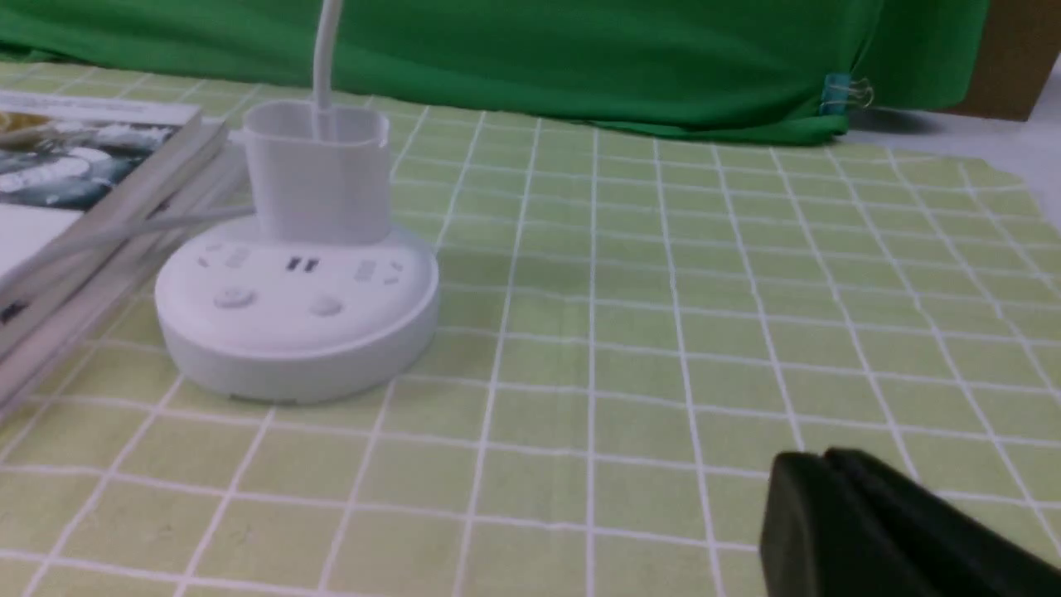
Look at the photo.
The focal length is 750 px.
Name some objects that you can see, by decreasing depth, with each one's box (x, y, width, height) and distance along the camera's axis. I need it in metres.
1. brown cardboard box: [944, 0, 117, 121]; 0.676 m
2. green cloth: [0, 0, 987, 144]; 0.613 m
3. white plastic cup: [243, 100, 147, 145]; 0.376 m
4. white round device: [155, 216, 283, 187]; 0.342 m

